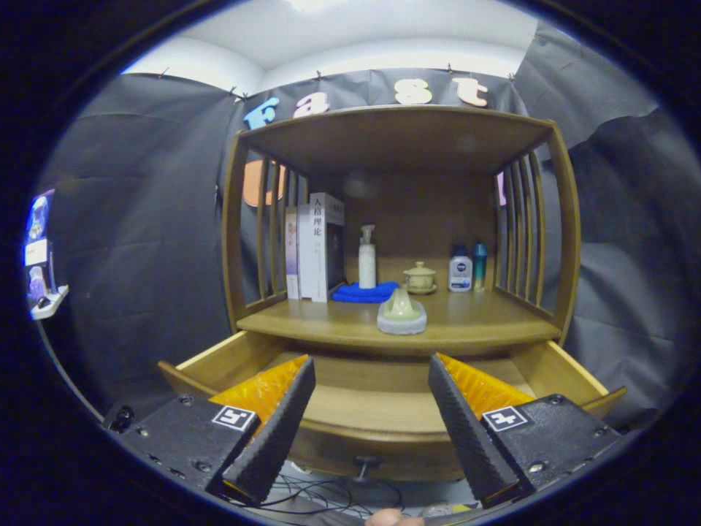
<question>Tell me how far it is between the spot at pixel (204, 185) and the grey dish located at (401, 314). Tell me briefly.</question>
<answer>About 124.2 cm.</answer>
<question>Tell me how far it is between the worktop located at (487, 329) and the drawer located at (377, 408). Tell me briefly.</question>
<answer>About 21.4 cm.</answer>
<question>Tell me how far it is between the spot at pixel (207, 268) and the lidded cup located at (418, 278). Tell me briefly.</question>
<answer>About 106.1 cm.</answer>
